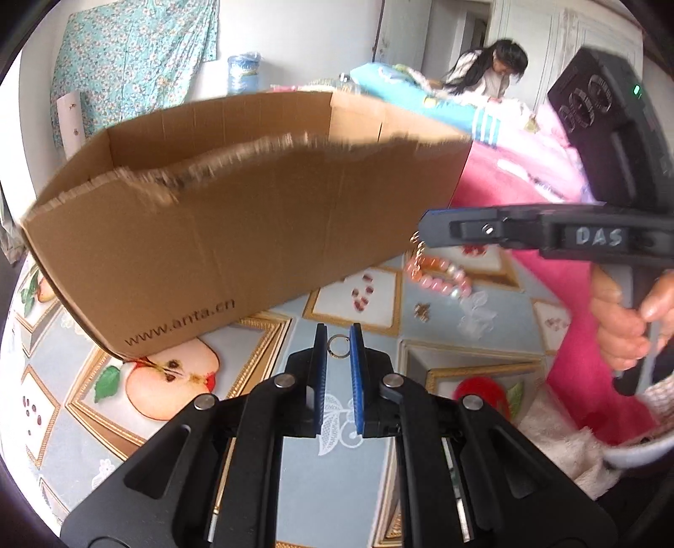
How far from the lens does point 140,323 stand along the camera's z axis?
11.0 cm

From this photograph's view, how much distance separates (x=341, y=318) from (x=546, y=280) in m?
0.27

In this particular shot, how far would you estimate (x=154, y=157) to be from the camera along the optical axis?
0.22m

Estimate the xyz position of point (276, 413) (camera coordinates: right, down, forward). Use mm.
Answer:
(-18, 42, 64)

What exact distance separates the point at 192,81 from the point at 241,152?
6.865 ft

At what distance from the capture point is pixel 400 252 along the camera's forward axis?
0.23m

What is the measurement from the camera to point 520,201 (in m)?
0.31

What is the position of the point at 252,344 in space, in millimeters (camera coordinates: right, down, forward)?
(-54, 48, 150)

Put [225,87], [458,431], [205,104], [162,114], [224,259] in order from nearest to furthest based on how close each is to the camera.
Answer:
[458,431] < [224,259] < [162,114] < [205,104] < [225,87]

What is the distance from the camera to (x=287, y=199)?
12.0 centimetres

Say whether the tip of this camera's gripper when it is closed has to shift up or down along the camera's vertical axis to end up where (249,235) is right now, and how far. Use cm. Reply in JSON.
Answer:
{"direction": "up", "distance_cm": 5.1}

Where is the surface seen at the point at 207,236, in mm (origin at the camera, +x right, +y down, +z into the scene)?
(-60, -14, 106)

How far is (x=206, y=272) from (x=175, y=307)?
0.096 ft

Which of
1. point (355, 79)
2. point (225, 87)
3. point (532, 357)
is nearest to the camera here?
point (532, 357)

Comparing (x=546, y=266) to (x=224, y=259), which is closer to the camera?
(x=224, y=259)

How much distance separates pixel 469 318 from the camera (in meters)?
0.18

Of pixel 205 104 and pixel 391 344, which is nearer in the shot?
pixel 391 344

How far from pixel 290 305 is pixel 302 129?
25.3 cm

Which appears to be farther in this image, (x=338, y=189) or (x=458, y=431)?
(x=338, y=189)

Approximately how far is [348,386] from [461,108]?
733mm

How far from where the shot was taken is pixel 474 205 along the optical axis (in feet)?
1.10

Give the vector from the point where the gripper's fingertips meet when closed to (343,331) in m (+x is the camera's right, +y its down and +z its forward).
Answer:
(0.003, 0.007, 0.036)

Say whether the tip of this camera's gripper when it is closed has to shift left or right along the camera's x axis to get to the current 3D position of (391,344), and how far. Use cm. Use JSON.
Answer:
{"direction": "right", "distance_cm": 3.5}

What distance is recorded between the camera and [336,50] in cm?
169.8

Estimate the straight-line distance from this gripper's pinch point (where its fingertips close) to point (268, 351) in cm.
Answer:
5.0

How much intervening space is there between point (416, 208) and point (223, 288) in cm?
15.2

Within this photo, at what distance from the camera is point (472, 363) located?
0.509ft
